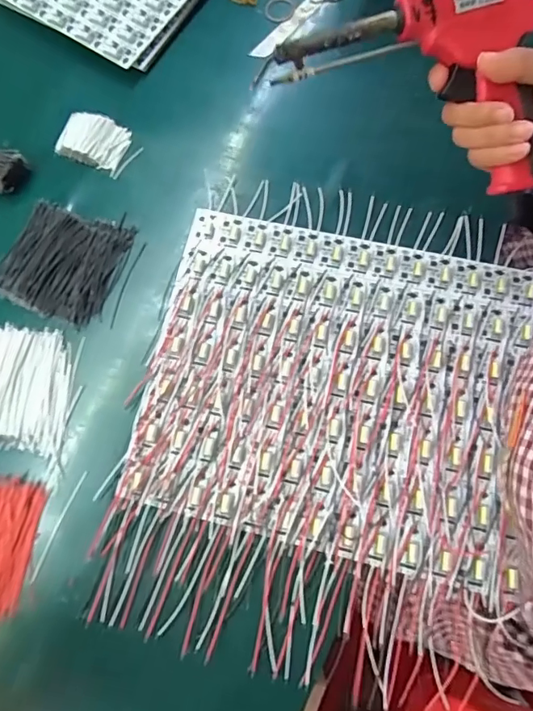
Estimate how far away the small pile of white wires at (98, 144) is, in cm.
46.1
